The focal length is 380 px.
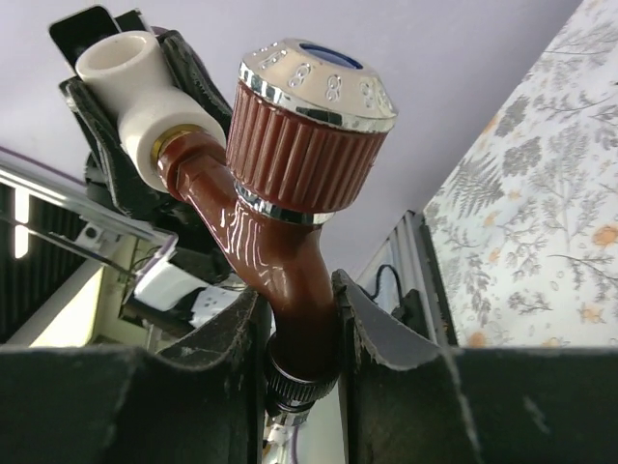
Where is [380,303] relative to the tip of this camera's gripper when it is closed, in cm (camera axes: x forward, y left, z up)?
(53.0, -13.4, -10.7)

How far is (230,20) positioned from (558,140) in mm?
494

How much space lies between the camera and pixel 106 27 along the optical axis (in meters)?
0.25

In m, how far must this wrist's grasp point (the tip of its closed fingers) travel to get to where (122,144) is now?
0.09

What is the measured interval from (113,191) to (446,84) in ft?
1.89

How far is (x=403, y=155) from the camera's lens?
685 mm

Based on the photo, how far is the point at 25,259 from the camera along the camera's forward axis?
10.976ft

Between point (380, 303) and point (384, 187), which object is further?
point (384, 187)

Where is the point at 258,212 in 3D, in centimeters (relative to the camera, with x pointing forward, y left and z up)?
(10.6, 1.4, 0.6)

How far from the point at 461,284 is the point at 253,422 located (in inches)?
17.16

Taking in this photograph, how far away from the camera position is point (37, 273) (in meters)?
3.54

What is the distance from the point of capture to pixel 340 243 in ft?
2.66

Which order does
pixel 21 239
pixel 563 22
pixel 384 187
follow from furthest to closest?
pixel 21 239, pixel 384 187, pixel 563 22

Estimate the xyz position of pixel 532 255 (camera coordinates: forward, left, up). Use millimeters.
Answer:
(378, -227, -22)

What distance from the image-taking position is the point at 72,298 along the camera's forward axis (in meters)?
4.07

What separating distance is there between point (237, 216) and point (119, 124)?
0.247 ft

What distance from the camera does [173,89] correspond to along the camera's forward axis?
0.15m

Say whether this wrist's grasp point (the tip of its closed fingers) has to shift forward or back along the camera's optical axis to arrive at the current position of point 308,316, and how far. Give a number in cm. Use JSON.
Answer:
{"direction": "back", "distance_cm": 3.9}

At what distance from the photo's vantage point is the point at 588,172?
0.35 m

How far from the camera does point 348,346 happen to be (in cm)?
9.6

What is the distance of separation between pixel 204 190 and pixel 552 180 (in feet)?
1.30

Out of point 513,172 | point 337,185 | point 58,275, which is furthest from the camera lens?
point 58,275

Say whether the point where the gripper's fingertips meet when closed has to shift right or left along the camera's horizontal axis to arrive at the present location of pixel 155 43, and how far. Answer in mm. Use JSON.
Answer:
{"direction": "left", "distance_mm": 58}

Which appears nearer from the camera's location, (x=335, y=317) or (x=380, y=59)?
(x=335, y=317)

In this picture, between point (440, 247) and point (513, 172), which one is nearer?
point (513, 172)

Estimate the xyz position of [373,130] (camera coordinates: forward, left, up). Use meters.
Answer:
(0.091, -0.016, 0.025)

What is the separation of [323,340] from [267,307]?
2.1 cm
